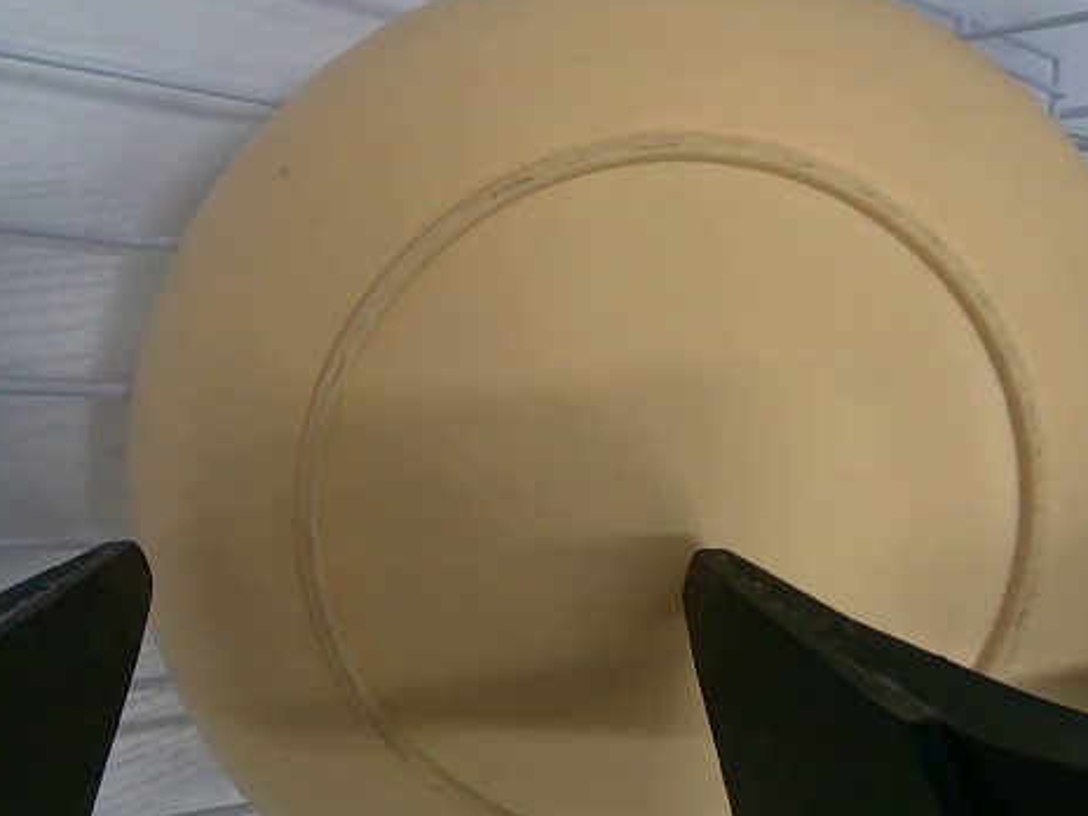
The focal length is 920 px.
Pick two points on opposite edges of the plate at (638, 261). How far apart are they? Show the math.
Actual size ~ 17.9 cm
Edges: (218, 757), (1063, 137)
Size in the image = sqrt((1063 - 218)**2 + (757 - 137)**2) = 1048 px
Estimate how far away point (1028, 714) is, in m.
0.079
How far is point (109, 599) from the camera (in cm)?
13.5
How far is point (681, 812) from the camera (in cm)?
15.2
